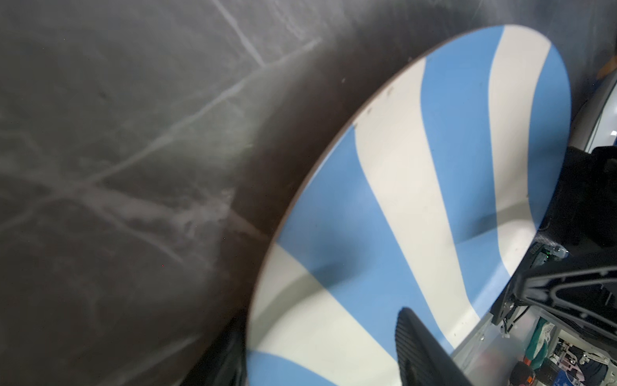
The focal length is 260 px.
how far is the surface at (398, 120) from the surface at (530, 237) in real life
Close to 16 cm.
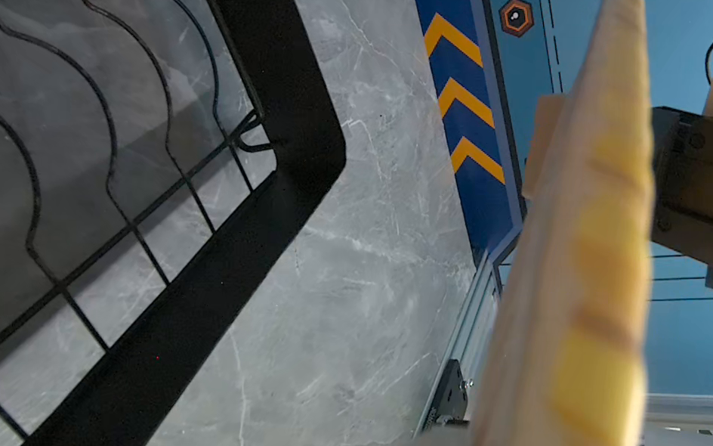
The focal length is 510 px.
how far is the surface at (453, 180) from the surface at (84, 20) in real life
Close to 48 cm.
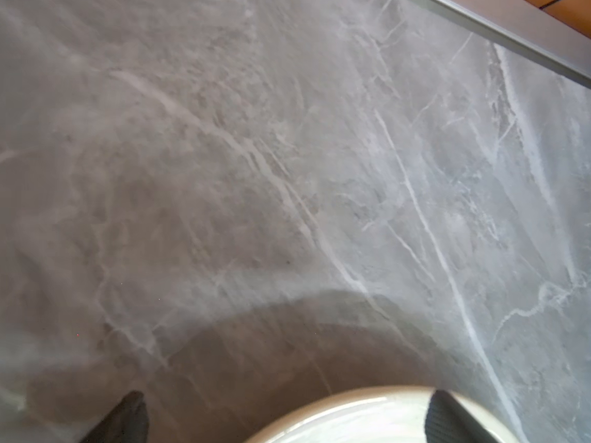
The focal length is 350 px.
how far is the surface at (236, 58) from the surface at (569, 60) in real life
Close to 20 cm.
